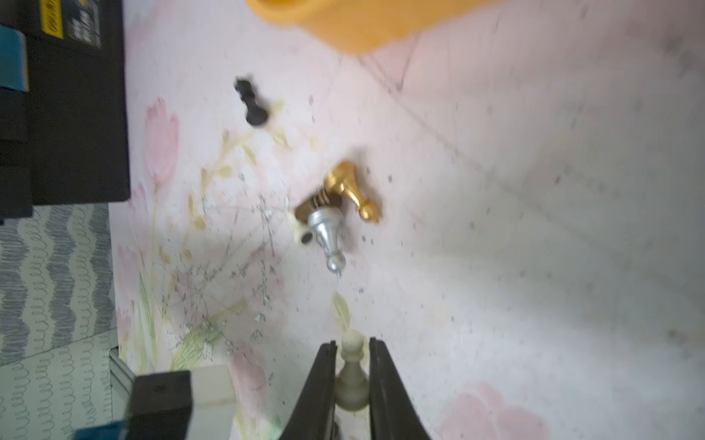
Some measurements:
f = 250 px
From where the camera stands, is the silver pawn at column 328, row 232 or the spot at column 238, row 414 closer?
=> the silver pawn at column 328, row 232
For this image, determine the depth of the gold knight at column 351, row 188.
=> 157 mm
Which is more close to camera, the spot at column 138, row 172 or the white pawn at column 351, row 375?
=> the white pawn at column 351, row 375
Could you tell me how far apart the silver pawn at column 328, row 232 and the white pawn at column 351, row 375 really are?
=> 92 mm
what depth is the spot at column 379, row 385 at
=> 70 mm
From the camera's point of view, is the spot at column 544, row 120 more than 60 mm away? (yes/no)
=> yes
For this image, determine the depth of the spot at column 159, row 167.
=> 344 mm
